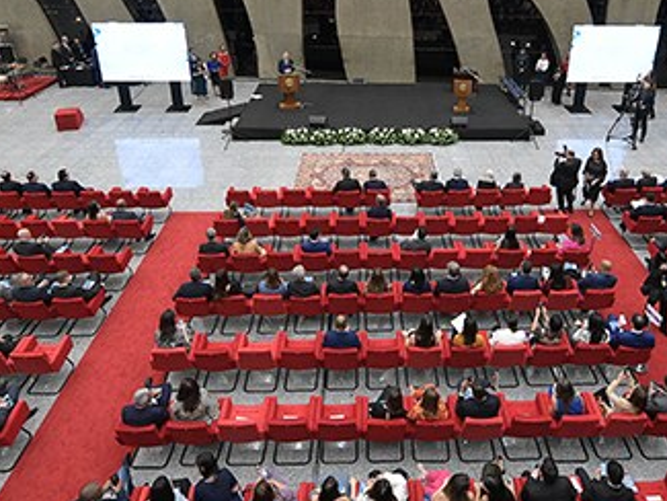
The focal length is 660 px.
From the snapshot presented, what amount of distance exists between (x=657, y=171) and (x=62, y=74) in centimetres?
1936

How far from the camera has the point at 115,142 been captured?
60.2ft

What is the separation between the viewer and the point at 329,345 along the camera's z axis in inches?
343

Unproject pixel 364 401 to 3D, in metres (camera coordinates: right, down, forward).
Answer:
(0.39, 1.85, 8.00)

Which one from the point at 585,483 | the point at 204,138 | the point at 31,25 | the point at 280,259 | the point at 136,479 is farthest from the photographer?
the point at 31,25

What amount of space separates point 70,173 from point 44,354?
28.3 ft

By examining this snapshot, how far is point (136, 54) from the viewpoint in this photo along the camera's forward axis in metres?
19.8

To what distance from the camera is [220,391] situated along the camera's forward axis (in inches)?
361

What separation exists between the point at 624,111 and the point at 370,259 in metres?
12.4

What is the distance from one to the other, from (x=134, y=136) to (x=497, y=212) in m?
10.5

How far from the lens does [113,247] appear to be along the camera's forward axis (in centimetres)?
1302

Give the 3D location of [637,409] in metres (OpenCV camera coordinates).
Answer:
(3.60, 1.89, 7.48)

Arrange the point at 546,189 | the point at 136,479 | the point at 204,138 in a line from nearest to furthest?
the point at 136,479, the point at 546,189, the point at 204,138

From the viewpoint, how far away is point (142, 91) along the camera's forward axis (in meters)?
22.9

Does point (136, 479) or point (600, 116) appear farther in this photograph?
point (600, 116)

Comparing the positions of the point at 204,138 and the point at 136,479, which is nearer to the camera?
the point at 136,479

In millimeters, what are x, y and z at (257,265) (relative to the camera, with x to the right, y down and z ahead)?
(-1243, 260, 11050)

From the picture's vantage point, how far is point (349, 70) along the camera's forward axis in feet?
75.9

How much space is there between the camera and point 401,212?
14.2 m

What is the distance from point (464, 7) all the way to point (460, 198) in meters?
10.9

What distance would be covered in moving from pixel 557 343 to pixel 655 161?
10.1 metres

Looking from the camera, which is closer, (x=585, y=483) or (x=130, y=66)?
(x=585, y=483)

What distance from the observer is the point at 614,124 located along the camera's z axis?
17.9 meters
